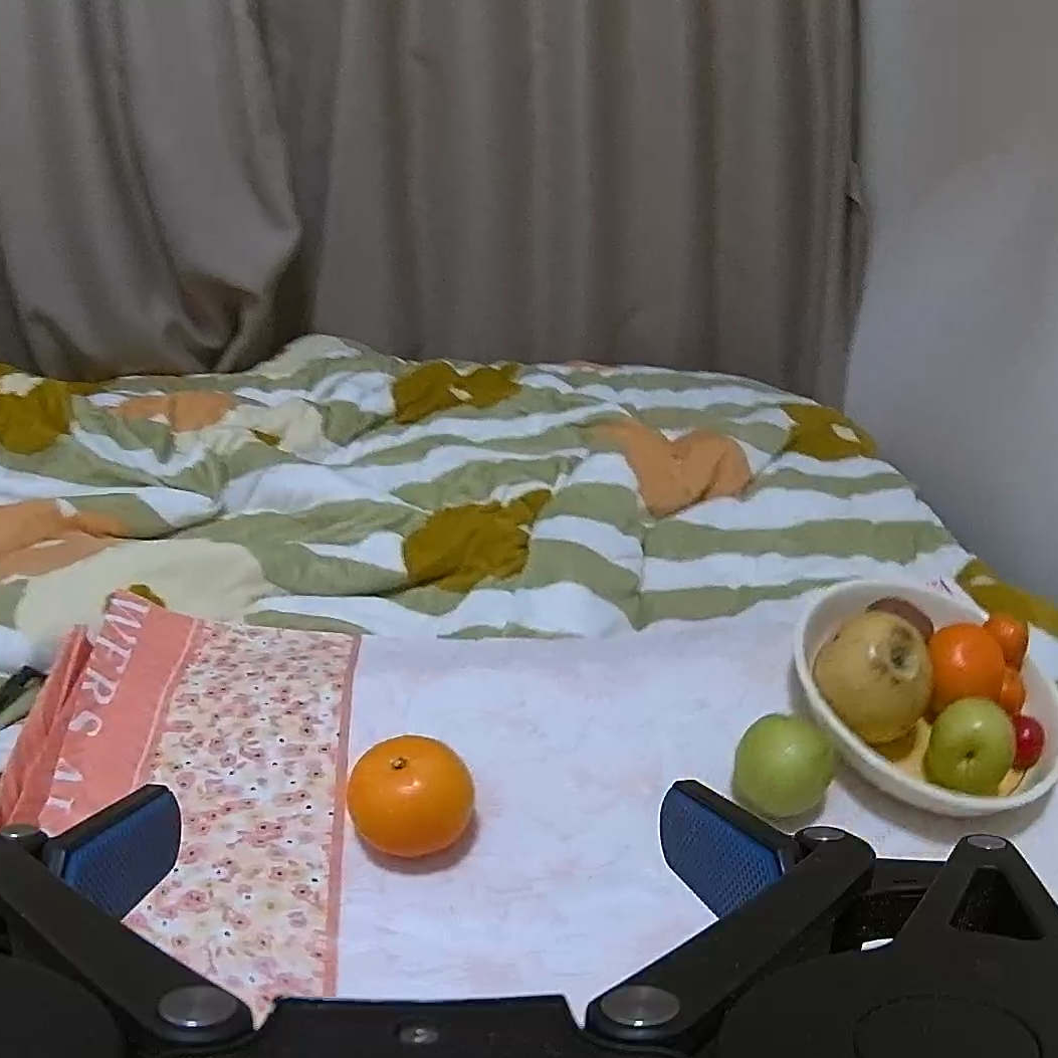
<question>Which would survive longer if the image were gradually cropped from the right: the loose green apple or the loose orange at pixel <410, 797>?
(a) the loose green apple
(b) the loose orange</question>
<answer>b</answer>
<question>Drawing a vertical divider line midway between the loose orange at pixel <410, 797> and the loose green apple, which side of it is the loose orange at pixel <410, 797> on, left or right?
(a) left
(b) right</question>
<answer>a</answer>
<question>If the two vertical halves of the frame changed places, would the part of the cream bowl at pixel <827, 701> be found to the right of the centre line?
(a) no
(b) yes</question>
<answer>a</answer>
